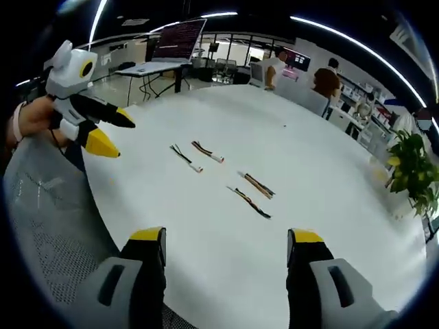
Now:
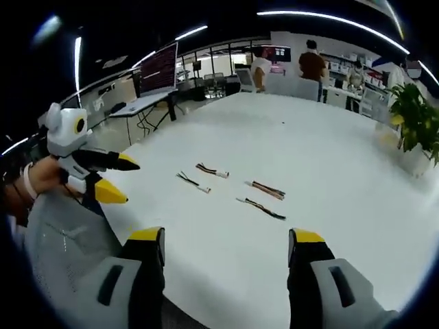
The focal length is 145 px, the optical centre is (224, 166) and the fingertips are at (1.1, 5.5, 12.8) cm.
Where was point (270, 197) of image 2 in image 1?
[259, 193]
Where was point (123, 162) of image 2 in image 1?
[119, 116]
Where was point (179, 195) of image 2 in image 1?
[169, 168]
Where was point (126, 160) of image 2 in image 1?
[123, 116]
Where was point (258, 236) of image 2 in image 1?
[242, 229]
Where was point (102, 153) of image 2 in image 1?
[100, 103]
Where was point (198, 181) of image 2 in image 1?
[191, 159]
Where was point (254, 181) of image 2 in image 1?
[247, 173]
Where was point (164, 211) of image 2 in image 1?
[150, 181]
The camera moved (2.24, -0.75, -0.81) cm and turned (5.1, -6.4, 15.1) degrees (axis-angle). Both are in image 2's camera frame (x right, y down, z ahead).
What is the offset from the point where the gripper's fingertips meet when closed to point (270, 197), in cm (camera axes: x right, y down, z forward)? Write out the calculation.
In image 1: (259, 193)
Lens distortion: small
With the camera's turn undone = (259, 193) rotated by (-5.1, 6.4, -15.1) degrees = (285, 195)
Disparity in x = 285 - 270 = 15 px
Pixels from centre = 285 - 224 = 61 px
Depth = (focal length · move right - pixels from centre · move ahead) / disparity = (145 · 2.24 - 61 · (-0.81)) / 15 = (324.8 - (-49.41)) / 15 = 374.21 / 15 = 24.9 cm
Right of the camera ≈ 8.3 cm
Down from the camera ≈ 5.5 cm
From the fingertips = (right, down, depth) - fingertips = (8.3, 5.5, 24.9) - (1.1, 5.5, 12.8) = (7.2, 0.0, 12.1) cm
Between the fingers? no
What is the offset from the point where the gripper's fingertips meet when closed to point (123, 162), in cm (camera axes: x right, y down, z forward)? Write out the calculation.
In image 1: (119, 116)
Lens distortion: too large to triangulate
Estimated depth ≈ 22.0 cm
Right of the camera ≈ -18.7 cm
Down from the camera ≈ -0.9 cm
From the fingertips = (right, down, depth) - fingertips = (-18.7, -0.9, 22.0) - (1.1, 5.5, 12.8) = (-19.8, -6.4, 9.2) cm
Between the fingers? no
